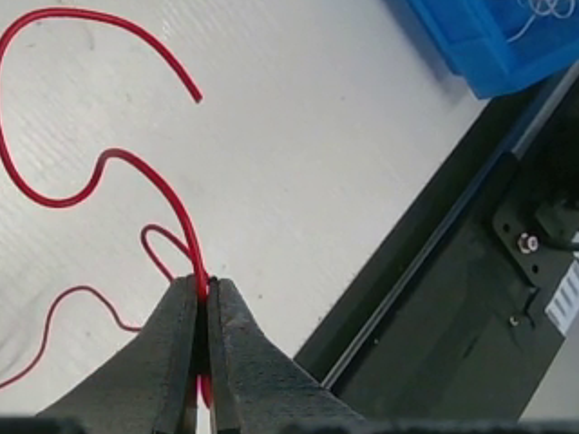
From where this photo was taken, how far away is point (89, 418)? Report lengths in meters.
Approx. 0.075m
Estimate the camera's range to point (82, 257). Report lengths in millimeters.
Approx. 348mm
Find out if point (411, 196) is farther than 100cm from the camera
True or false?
False
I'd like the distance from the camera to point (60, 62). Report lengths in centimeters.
Approx. 34.7cm
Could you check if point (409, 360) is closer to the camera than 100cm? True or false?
True
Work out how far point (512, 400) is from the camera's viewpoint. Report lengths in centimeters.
Approx. 50.7cm
